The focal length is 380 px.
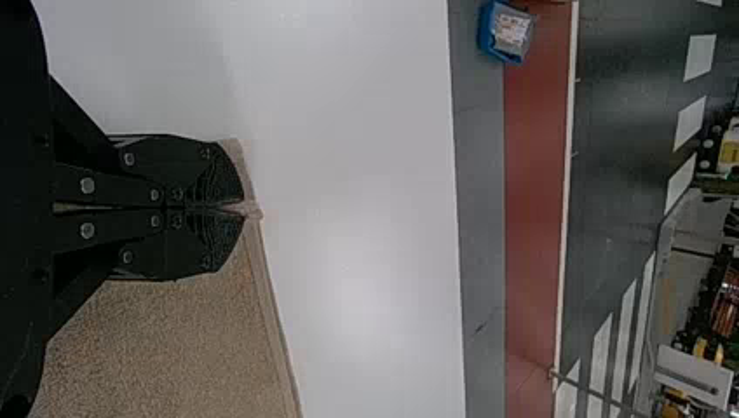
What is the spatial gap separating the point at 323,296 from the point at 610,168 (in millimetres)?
3845

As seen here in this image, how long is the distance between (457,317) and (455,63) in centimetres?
144.4

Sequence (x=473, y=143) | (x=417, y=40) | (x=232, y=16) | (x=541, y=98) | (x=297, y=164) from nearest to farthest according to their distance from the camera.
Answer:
(x=232, y=16) → (x=297, y=164) → (x=417, y=40) → (x=473, y=143) → (x=541, y=98)

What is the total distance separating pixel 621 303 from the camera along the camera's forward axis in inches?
181.08

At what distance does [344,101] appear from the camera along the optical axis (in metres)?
0.28

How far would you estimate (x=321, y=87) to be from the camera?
26.8 centimetres

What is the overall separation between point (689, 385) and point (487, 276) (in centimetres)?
602.5

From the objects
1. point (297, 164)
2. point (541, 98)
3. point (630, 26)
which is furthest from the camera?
point (630, 26)

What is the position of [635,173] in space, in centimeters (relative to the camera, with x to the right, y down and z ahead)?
(287.1, -37.0, 404.4)

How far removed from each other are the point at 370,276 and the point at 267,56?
0.639 feet

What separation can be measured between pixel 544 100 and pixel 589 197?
4.218 ft

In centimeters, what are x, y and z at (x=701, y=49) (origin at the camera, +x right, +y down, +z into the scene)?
(481.5, -229.4, 543.1)

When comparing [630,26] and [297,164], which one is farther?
[630,26]

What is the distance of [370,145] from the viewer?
1.009ft

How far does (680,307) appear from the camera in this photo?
297.78 inches

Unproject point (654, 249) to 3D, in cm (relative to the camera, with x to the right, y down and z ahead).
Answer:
(418.1, 62.5, 548.8)

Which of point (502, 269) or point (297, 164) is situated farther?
point (502, 269)

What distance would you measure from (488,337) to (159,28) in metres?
2.39

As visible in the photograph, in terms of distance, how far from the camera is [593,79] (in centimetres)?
277.4

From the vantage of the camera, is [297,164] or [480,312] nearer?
[297,164]

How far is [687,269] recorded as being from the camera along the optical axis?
7360 millimetres

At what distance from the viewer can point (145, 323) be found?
0.21 m

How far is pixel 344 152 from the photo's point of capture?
0.29 m
